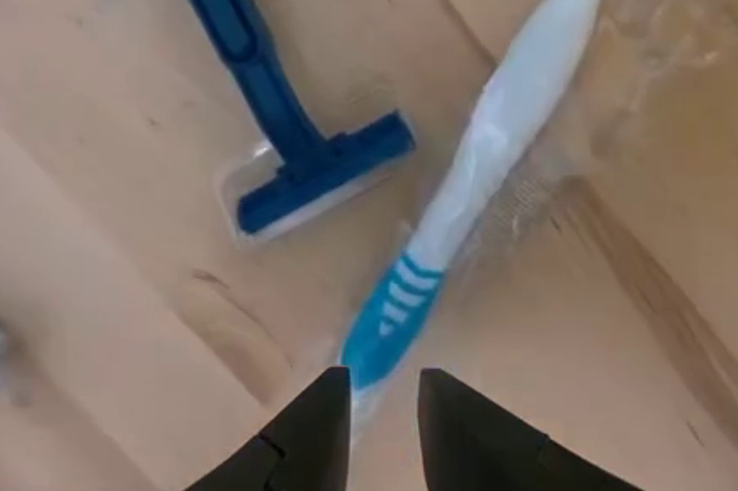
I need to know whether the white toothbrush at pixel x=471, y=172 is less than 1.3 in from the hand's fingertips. No.
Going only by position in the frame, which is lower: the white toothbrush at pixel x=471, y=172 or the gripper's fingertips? The gripper's fingertips.
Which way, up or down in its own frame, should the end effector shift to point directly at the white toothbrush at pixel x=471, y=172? Up.
